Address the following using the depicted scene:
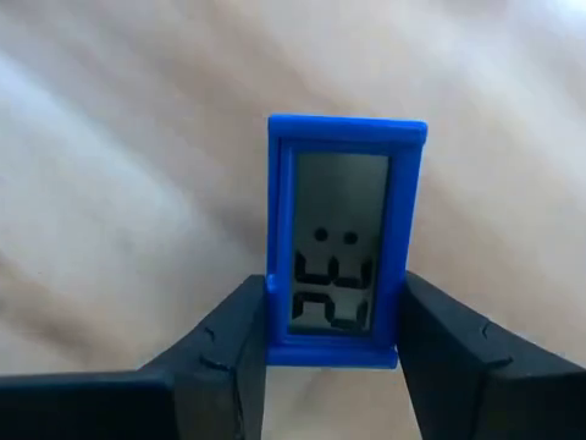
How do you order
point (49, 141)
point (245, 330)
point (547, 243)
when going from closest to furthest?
point (245, 330) → point (49, 141) → point (547, 243)

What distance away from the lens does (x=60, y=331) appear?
0.374 feet

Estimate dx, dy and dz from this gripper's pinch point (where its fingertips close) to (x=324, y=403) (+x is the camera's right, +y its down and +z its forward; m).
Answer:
(-0.003, 0.039, 0.015)

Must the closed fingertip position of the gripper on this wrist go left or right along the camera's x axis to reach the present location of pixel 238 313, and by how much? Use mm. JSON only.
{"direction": "left", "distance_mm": 23}

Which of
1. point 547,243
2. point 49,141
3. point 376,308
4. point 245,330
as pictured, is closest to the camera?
point 245,330

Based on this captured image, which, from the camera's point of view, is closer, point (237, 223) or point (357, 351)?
point (357, 351)

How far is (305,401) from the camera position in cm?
12.3

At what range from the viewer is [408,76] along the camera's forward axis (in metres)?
0.131

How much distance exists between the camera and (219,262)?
12.1 centimetres

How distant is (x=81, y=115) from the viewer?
11.7cm

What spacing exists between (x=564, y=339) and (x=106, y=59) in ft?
0.580

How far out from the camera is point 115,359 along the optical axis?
116mm

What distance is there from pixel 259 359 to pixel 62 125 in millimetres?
90

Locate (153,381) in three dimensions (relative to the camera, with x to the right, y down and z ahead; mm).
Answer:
(-13, 15, 36)

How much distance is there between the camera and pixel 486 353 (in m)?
0.062

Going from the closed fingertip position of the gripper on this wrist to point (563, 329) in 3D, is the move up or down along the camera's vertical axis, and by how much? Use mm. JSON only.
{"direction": "down", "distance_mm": 20}

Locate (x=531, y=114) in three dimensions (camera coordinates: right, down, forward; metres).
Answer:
(0.084, -0.037, 0.137)

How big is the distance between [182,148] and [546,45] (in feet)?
0.433

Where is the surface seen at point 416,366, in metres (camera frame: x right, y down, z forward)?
(0.026, 0.031, 0.083)

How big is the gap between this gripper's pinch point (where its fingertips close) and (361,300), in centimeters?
1.2

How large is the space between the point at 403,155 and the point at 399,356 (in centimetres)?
4.7

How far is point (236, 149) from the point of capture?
4.83 inches

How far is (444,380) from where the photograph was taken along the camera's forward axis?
7.1 centimetres

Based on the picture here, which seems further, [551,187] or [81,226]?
[551,187]

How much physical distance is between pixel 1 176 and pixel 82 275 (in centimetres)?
3.6

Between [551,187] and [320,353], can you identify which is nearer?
[320,353]

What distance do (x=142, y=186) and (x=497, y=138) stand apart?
4.66 inches
